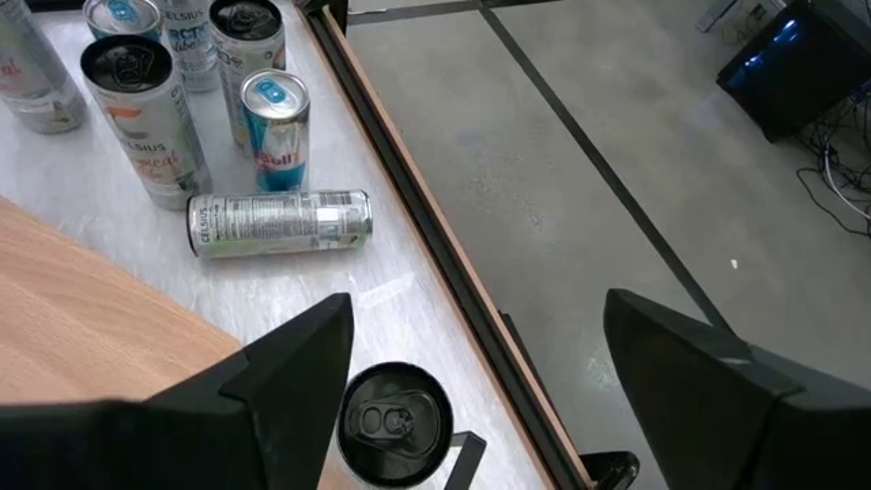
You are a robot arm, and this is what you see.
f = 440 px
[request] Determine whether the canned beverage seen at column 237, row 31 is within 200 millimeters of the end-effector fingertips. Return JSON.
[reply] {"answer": false}
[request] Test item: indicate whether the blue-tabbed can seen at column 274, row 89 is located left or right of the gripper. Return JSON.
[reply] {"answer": "left"}
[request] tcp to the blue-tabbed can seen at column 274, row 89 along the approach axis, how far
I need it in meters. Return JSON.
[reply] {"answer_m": 0.272}
